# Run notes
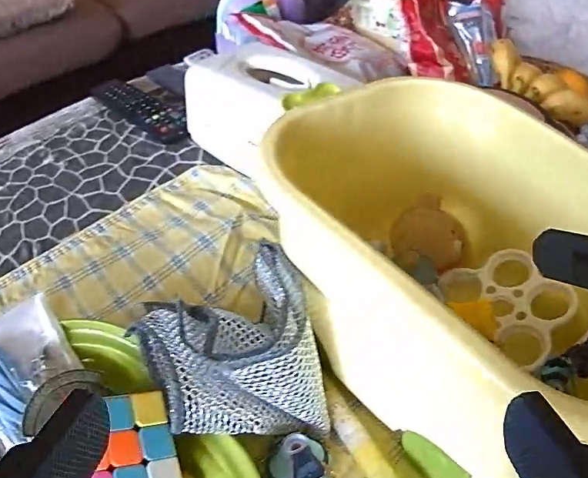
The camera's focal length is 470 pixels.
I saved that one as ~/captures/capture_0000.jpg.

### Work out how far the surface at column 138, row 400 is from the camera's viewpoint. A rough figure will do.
The surface at column 138, row 400 sits about 0.23 metres away.

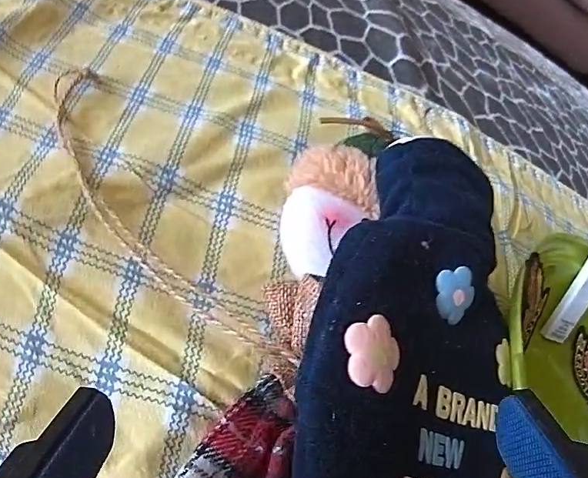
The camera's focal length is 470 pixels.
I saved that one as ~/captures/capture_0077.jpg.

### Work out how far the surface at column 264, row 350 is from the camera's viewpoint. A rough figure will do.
About 0.18 metres.

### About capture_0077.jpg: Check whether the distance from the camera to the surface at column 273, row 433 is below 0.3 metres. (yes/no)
yes

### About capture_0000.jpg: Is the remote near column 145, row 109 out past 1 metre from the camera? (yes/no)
no

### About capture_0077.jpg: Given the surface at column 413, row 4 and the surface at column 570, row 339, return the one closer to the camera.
The closer one is the surface at column 570, row 339.

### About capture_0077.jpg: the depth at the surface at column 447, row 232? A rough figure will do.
Roughly 0.16 metres.

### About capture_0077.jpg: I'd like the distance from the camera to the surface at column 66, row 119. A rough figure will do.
Maybe 0.20 metres.

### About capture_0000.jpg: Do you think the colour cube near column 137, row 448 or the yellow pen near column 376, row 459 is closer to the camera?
The colour cube.

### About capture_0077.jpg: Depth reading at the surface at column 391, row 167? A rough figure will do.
Roughly 0.18 metres from the viewpoint.

